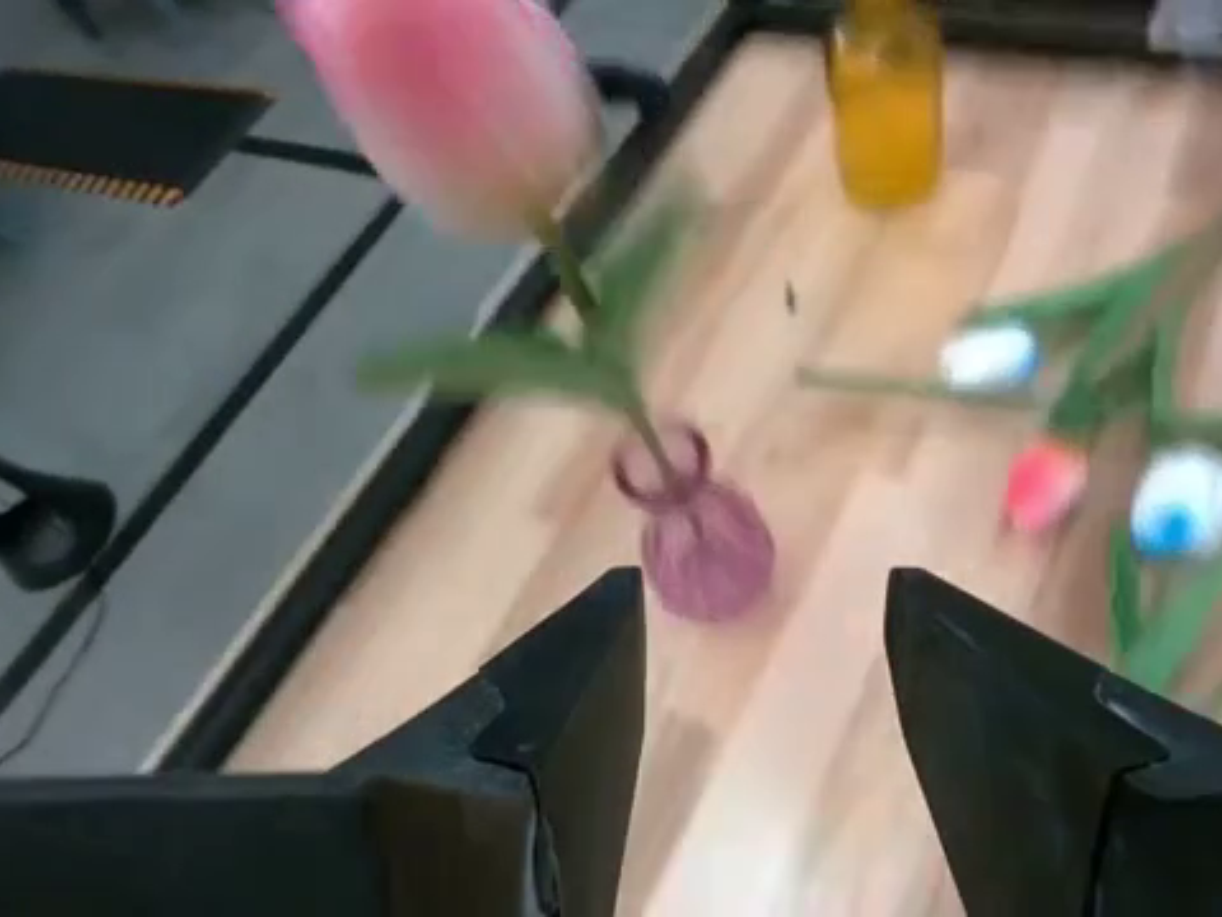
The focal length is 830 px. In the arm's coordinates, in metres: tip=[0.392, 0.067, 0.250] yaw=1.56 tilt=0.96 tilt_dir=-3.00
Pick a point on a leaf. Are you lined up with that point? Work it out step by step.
Leaf: pixel (1177, 627)
Where the gripper would land, going straight down: (863, 884)
Offset right in the image ≈ 0.134 m
Offset up in the image ≈ 0.084 m
Image right, in the arm's axes = (cos(yaw), sin(yaw)) = (cos(1.56), sin(1.56)) = (0.011, 1.000)
Image up, in the arm's axes = (-sin(yaw), cos(yaw)) = (-1.000, 0.011)
Move = offset right × image right + offset up × image up = 0.134 × (0.011, 1.000) + 0.084 × (-1.000, 0.011) = (-0.083, 0.135) m
New position = tip + move = (0.392, 0.067) + (-0.083, 0.135) = (0.309, 0.202) m
Length of the move = √((-0.083)² + 0.135²) = 0.158 m
Lined up (within 0.02 m)? 0.158 ≥ 0.02, so no
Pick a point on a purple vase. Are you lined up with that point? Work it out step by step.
Purple vase: pixel (709, 538)
Where the gripper would land, going straight down: (863, 884)
Offset right in the image ≈ -0.046 m
Offset up in the image ≈ 0.122 m
Image right, in the arm's axes = (cos(yaw), sin(yaw)) = (cos(1.56), sin(1.56)) = (0.011, 1.000)
Image up, in the arm's axes = (-sin(yaw), cos(yaw)) = (-1.000, 0.011)
Move = offset right × image right + offset up × image up = -0.046 × (0.011, 1.000) + 0.122 × (-1.000, 0.011) = (-0.123, -0.045) m
New position = tip + move = (0.392, 0.067) + (-0.123, -0.045) = (0.269, 0.022) m
Length of the move = √((-0.123)² + (-0.045)²) = 0.131 m
Lined up (within 0.02 m)? 0.131 ≥ 0.02, so no
